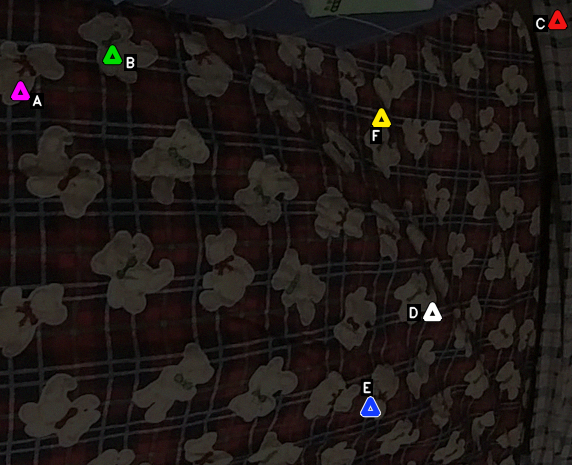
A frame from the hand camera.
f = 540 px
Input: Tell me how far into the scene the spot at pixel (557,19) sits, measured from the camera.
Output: about 887mm
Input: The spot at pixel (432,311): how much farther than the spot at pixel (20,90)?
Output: about 338mm
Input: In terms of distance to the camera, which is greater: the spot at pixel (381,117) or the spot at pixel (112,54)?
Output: the spot at pixel (381,117)
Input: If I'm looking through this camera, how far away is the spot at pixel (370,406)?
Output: about 664mm
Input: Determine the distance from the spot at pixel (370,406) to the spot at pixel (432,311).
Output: about 154mm
